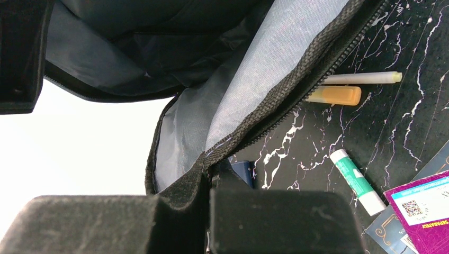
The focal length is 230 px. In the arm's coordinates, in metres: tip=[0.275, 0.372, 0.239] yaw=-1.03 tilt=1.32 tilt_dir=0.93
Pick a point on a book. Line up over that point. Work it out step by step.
Book: pixel (418, 199)
Where the gripper would land: (369, 167)
Error right in the image ≈ 0.054 m
Error up in the image ≈ -0.032 m
Image right, in the arm's axes = (cos(yaw), sin(yaw)) = (cos(-1.03), sin(-1.03)) = (0.515, -0.857)
Image up, in the arm's axes = (-sin(yaw), cos(yaw)) = (0.857, 0.515)
Move = error right × image right + error up × image up = 0.054 × (0.515, -0.857) + (-0.032) × (0.857, 0.515) = (0.000, -0.063) m
Target = tip + move = (0.275, 0.372) + (0.000, -0.063) = (0.275, 0.309) m
Length of the move = √(0.000² + (-0.063)²) = 0.063 m
Lined up before the move (within 0.02 m)? 0.063 ≥ 0.02, so no
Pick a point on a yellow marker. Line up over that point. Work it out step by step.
Yellow marker: pixel (342, 95)
Where the gripper would land: (369, 167)
Error right in the image ≈ -0.013 m
Error up in the image ≈ 0.093 m
Image right, in the arm's axes = (cos(yaw), sin(yaw)) = (cos(-1.03), sin(-1.03)) = (0.515, -0.857)
Image up, in the arm's axes = (-sin(yaw), cos(yaw)) = (0.857, 0.515)
Move = error right × image right + error up × image up = -0.013 × (0.515, -0.857) + 0.093 × (0.857, 0.515) = (0.073, 0.059) m
Target = tip + move = (0.275, 0.372) + (0.073, 0.059) = (0.348, 0.431) m
Length of the move = √(0.073² + 0.059²) = 0.094 m
Lined up before the move (within 0.02 m)? 0.094 ≥ 0.02, so no
